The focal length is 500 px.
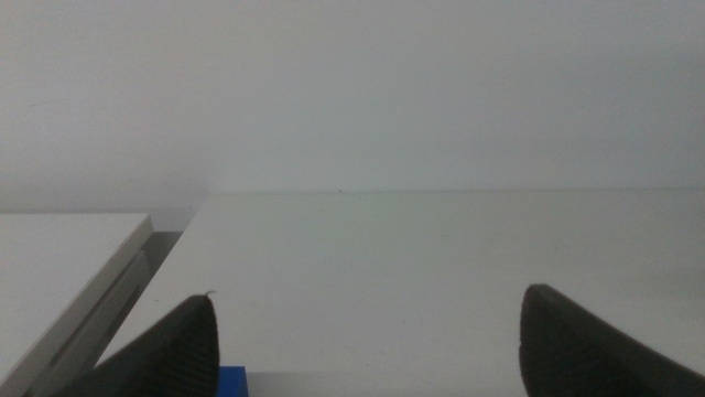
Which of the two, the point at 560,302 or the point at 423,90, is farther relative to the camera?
the point at 423,90

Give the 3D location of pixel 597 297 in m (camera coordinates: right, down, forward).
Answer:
(0.216, 0.086, 0.441)

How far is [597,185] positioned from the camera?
63.3 cm

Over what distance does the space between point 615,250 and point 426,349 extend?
0.812 feet

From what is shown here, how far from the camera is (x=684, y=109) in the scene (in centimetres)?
58.7

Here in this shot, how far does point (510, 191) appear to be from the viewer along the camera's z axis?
0.636 m

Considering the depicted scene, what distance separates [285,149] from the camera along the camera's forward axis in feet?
2.050

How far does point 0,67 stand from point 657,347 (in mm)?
734

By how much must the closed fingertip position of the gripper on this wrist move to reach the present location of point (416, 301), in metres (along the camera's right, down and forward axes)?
(0.053, 0.060, 0.321)

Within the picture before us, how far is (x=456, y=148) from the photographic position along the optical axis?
616mm

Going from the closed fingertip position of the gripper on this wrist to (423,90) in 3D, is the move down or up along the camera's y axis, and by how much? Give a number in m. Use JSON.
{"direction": "up", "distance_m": 0.158}

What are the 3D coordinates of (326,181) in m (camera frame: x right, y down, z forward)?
(-0.033, -0.023, 0.643)

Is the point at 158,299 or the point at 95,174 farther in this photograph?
the point at 95,174

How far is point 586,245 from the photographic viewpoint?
519 millimetres

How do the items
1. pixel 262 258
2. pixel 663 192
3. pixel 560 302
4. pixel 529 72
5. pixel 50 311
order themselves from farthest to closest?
1. pixel 663 192
2. pixel 529 72
3. pixel 262 258
4. pixel 50 311
5. pixel 560 302

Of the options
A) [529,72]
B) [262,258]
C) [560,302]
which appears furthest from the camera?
[529,72]

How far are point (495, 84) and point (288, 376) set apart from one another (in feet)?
1.316

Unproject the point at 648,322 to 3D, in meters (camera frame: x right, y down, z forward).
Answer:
(0.242, 0.101, 0.409)

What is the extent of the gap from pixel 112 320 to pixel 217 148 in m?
0.234

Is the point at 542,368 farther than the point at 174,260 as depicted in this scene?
No

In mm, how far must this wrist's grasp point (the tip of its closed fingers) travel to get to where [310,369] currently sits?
272

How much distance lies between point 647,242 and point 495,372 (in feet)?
0.876

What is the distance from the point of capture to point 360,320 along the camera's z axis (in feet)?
1.378

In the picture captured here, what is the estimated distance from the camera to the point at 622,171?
62.3 cm

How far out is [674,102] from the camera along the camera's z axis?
0.584 meters

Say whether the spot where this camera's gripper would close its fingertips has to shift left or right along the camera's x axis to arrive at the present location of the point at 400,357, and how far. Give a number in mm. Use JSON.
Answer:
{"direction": "right", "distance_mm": 33}

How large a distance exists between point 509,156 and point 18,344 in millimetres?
538
